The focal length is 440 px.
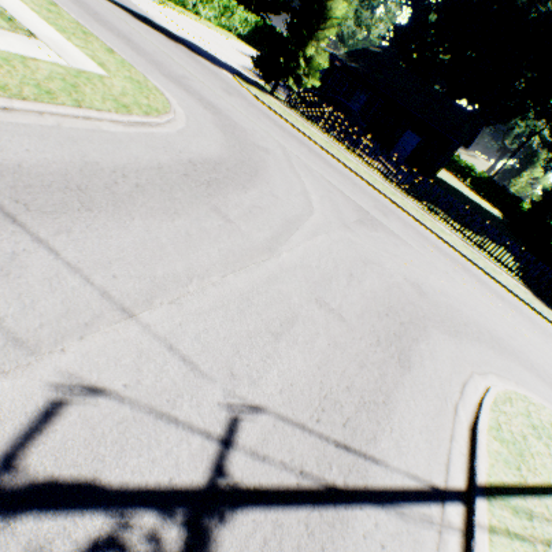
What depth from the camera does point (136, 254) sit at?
575cm

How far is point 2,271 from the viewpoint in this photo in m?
4.24

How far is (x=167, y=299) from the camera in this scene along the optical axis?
17.7 feet

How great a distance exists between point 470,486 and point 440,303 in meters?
6.20

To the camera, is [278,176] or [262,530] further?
[278,176]

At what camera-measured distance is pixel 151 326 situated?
4871 millimetres

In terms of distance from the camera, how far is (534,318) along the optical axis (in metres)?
16.9

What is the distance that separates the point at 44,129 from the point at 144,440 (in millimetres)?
5644

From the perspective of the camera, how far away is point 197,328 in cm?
532

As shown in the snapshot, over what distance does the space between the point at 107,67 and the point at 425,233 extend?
1296 centimetres

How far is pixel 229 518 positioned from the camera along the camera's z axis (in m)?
3.69

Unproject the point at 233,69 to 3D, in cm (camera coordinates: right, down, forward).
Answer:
(-237, -1140, 2380)

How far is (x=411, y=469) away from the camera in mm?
5639

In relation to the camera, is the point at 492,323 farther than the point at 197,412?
Yes

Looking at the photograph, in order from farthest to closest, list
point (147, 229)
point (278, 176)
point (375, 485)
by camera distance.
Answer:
point (278, 176) → point (147, 229) → point (375, 485)

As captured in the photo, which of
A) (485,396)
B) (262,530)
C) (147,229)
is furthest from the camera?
(485,396)

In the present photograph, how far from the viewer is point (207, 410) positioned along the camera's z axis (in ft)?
14.5

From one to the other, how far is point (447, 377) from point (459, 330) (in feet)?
9.17

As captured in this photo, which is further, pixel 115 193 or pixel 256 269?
pixel 256 269

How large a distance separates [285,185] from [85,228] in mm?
7287

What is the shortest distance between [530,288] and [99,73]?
20.9 meters

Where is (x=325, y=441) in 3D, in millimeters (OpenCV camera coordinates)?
(553, 1891, 5094)

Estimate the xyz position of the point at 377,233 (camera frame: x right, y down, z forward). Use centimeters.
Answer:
(308, -132, 1360)
